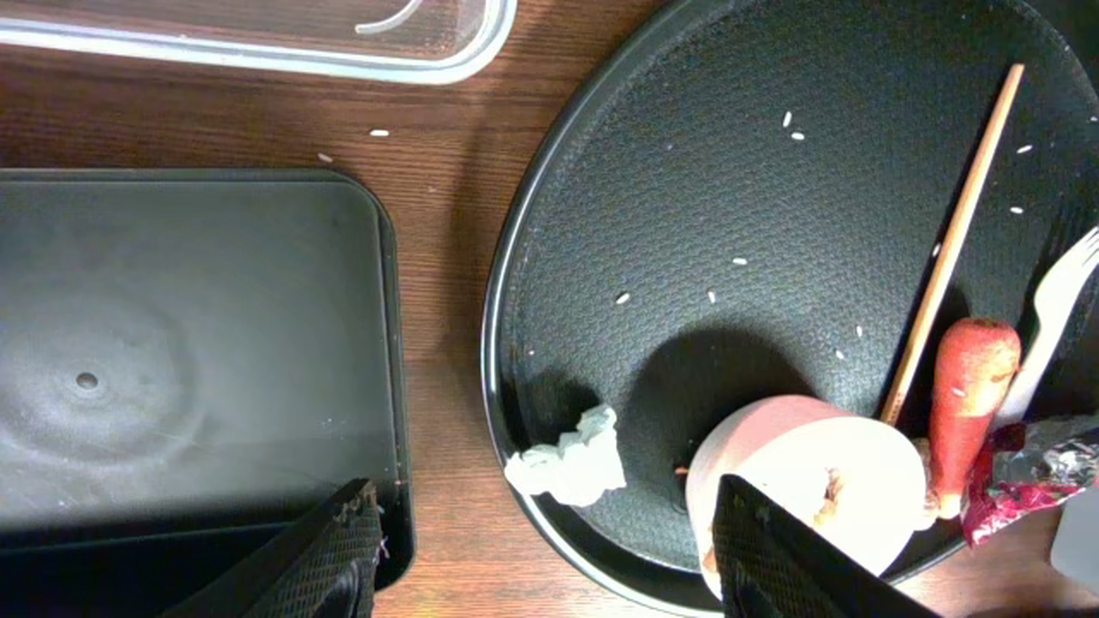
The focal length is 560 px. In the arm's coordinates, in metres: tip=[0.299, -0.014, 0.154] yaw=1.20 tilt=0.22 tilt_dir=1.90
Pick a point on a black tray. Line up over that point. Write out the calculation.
Black tray: pixel (673, 182)
Going straight down, the gripper lands at: (491, 283)
Gap right in the picture ~ 0.081 m
Gap up in the picture ~ 0.039 m
Picture right, in the arm's axes = (cos(yaw), sin(yaw)) = (cos(1.20), sin(1.20)) = (0.362, 0.932)
Picture up, in the arm's axes = (-sin(yaw), cos(yaw)) = (-0.932, 0.362)
Move = gap right * picture right + gap up * picture up = 0.081 * (0.362, 0.932) + 0.039 * (-0.932, 0.362) = (-0.007, 0.090) m
New position = tip + move = (0.299, -0.014) + (-0.007, 0.090) = (0.292, 0.076) m
Length of the move = sqrt((-0.007)**2 + 0.090**2) = 0.090 m
Lined up to begin with (within 0.02 m)? 0.090 >= 0.02, so no
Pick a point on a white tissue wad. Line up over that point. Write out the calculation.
White tissue wad: pixel (574, 469)
Going straight down, the gripper lands at: (491, 283)
Gap right in the picture ~ 0.036 m
Gap up in the picture ~ -0.089 m
Picture right, in the arm's axes = (cos(yaw), sin(yaw)) = (cos(1.20), sin(1.20)) = (0.362, 0.932)
Picture up, in the arm's axes = (-sin(yaw), cos(yaw)) = (-0.932, 0.362)
Move = gap right * picture right + gap up * picture up = 0.036 * (0.362, 0.932) + (-0.089) * (-0.932, 0.362) = (0.096, 0.001) m
New position = tip + move = (0.299, -0.014) + (0.096, 0.001) = (0.395, -0.013) m
Length of the move = sqrt(0.096**2 + 0.001**2) = 0.096 m
Lined up to begin with (within 0.02 m)? 0.096 >= 0.02, so no
